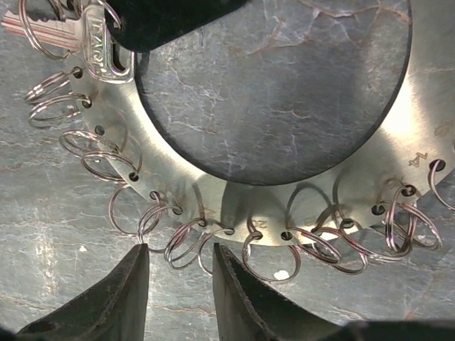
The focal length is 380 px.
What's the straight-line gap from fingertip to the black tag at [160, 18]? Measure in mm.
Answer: The gap is 83 millimeters.
